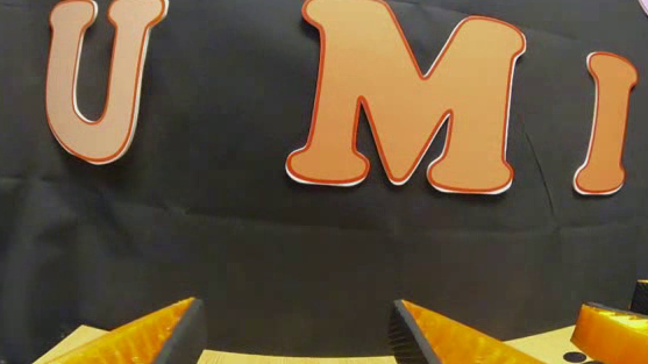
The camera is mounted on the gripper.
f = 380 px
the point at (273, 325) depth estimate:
63.8 centimetres
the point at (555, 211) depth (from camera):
61.4 centimetres
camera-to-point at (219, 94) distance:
53.0 centimetres
